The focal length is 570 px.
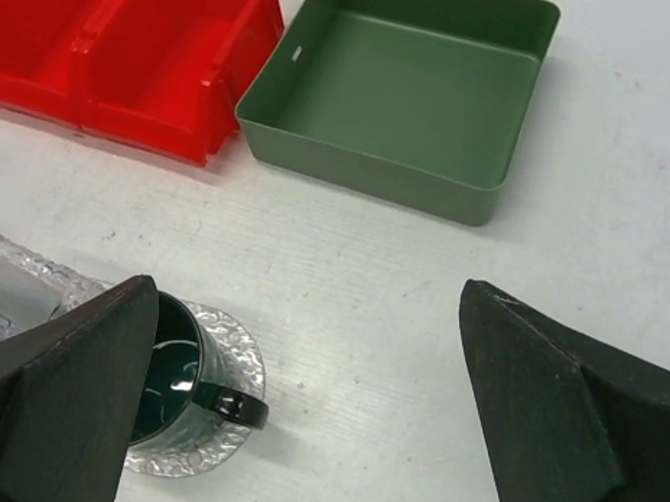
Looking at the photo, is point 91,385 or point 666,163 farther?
point 666,163

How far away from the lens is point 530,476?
105mm

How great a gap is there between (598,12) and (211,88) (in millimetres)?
354

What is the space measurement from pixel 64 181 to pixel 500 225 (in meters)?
0.361

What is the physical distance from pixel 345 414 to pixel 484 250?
153 millimetres

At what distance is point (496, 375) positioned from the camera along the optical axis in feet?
0.401

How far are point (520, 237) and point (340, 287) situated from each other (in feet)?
0.449

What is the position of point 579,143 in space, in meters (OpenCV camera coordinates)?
(0.193, -0.085, 0.448)

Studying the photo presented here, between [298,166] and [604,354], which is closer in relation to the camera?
[604,354]

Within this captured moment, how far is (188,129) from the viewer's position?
43.2 centimetres

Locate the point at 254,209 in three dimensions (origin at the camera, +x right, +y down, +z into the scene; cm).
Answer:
(-6.4, -3.3, 44.9)

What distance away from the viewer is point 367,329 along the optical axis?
1.315ft

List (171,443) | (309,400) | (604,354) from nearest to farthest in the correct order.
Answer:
(604,354) → (171,443) → (309,400)

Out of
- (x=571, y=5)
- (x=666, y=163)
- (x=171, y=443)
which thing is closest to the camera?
(x=171, y=443)

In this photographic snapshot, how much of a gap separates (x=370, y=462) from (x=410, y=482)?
0.089 ft

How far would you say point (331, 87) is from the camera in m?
0.492

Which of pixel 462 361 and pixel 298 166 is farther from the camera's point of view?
pixel 298 166

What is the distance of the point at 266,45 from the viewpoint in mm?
471

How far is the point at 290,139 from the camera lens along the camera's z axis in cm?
40.9

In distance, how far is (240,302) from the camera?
418mm

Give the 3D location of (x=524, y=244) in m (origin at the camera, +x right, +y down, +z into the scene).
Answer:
(0.138, -0.005, 0.417)

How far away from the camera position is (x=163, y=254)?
43.9 cm

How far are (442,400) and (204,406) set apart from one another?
0.509 feet
